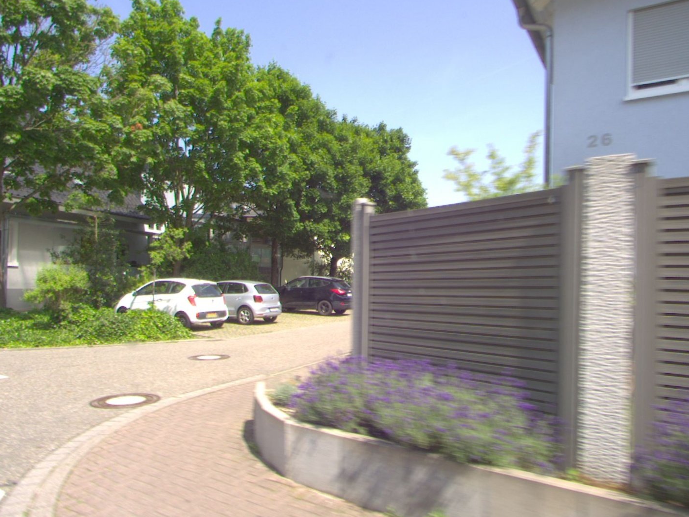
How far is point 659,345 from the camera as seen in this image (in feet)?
8.57

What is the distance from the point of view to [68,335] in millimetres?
11256

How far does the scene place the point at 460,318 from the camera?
11.7 feet

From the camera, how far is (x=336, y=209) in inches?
909

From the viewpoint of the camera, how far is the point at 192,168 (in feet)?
58.9

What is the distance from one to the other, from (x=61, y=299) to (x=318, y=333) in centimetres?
657

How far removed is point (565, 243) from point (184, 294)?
12.9 metres

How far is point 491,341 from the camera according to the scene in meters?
3.34

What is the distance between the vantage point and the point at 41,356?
9.28 m

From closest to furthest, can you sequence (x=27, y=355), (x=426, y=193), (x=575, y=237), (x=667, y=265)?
(x=667, y=265), (x=575, y=237), (x=27, y=355), (x=426, y=193)

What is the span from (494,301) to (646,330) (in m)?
0.98

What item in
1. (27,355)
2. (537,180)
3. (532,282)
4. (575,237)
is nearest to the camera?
(575,237)

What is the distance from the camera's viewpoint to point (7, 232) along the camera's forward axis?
16.0 metres

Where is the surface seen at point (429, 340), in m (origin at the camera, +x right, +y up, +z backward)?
(0.69, -0.64, -3.82)

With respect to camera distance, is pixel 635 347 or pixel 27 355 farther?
pixel 27 355

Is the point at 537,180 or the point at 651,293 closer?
the point at 651,293

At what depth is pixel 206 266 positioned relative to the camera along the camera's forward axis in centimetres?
1998

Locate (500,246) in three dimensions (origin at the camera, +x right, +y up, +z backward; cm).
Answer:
(112, 8, -336)

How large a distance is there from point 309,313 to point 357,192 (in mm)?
6567

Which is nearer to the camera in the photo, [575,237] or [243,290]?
[575,237]

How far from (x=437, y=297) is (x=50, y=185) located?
15.7 m

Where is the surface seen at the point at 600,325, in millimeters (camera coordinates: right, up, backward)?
(1545, -389, -2792)

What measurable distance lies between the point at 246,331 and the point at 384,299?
1103 cm
